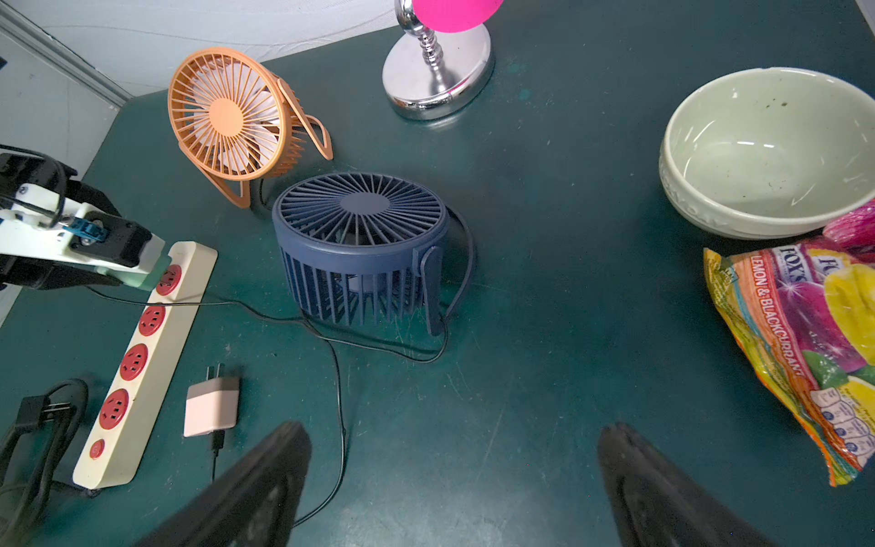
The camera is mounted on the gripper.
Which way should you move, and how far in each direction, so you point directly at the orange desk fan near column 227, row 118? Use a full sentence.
To line the gripper up with the orange desk fan near column 227, row 118, it should move 0.25 metres to the left and 0.07 metres up.
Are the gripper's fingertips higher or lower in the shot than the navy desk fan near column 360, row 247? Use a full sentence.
The gripper's fingertips are lower in the shot.
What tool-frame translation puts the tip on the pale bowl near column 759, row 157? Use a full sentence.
The fingertips will meet the pale bowl after a gripper-frame move of 0.24 metres to the right, 0.05 metres up and 0.19 metres forward.
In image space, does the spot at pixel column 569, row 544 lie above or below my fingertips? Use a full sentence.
The spot at pixel column 569, row 544 appears below the fingertips in the photo.
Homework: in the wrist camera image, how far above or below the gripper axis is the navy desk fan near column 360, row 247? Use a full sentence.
From the hand camera's perspective, the navy desk fan near column 360, row 247 is offset from the gripper centerline by 0.01 metres up.
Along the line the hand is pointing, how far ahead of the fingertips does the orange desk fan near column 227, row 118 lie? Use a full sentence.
The forward offset of the orange desk fan near column 227, row 118 from the gripper's fingertips along the gripper's pointing direction is 0.31 metres.
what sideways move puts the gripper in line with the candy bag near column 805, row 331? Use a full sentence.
The side offset from the fingertips to the candy bag works out to 0.20 metres to the right.
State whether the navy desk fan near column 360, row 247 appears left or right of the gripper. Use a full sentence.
From the hand's current position, the navy desk fan near column 360, row 247 is to the left.
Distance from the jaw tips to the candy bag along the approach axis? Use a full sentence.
Measured along the approach axis, the fingertips are short of the candy bag by 0.08 metres.
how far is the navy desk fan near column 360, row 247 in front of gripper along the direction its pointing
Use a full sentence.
To be level with the navy desk fan near column 360, row 247, the gripper must still advance 0.12 metres.
